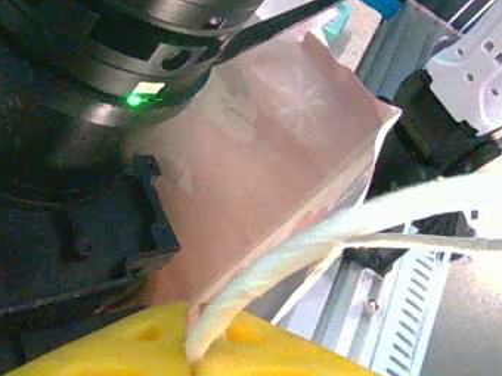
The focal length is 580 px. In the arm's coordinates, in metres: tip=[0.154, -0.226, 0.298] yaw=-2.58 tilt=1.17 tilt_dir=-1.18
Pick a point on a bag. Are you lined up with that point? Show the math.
Bag: pixel (304, 130)
Going straight down, the gripper lands at: (193, 338)
Offset right in the image ≈ 0.070 m
Offset up in the image ≈ 0.108 m
Image right, in the arm's axes = (cos(yaw), sin(yaw)) = (cos(-2.58), sin(-2.58)) = (-0.846, -0.533)
Image up, in the arm's axes = (-sin(yaw), cos(yaw)) = (0.533, -0.846)
Move = offset right × image right + offset up × image up = 0.070 × (-0.846, -0.533) + 0.108 × (0.533, -0.846) = (-0.002, -0.129) m
Goal = tip + move = (0.154, -0.226) + (-0.002, -0.129) = (0.152, -0.355) m
Length of the move = √((-0.002)² + (-0.129)²) = 0.129 m
Lined up (within 0.02 m)? 0.129 ≥ 0.02, so no
